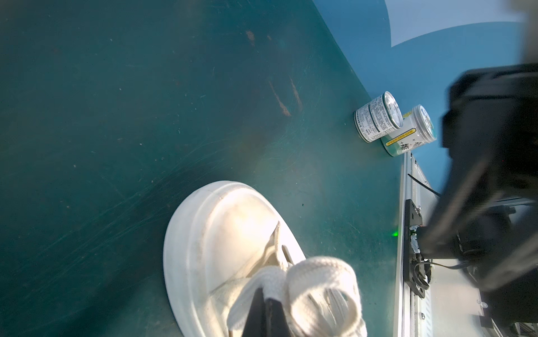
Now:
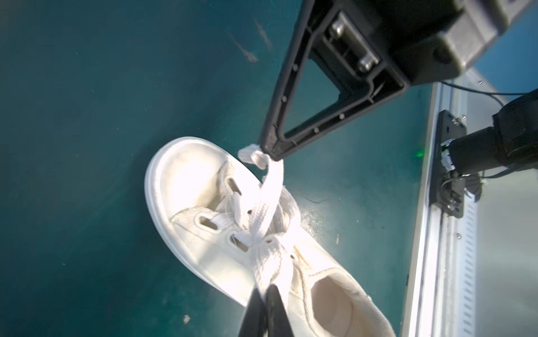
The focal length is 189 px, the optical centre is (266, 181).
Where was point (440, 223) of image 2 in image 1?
[410, 301]
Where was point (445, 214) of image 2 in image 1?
[413, 293]
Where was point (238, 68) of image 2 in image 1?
[274, 118]
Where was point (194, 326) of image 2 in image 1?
out of view
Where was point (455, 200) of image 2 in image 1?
[420, 281]
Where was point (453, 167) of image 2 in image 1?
[419, 250]
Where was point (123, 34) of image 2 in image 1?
[173, 45]
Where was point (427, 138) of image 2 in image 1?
[400, 219]
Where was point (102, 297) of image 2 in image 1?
out of view
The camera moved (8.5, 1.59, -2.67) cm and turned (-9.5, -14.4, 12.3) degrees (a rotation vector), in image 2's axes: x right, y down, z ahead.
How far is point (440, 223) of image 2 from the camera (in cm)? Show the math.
Match in image 1: (410, 301)
Lens distortion: small, but non-square pixels can throw off triangulation
Estimated depth ≈ 31.5 cm
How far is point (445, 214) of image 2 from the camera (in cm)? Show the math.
Match in image 1: (413, 293)
Lens distortion: small, but non-square pixels can throw off triangulation
Estimated depth ≈ 32.4 cm
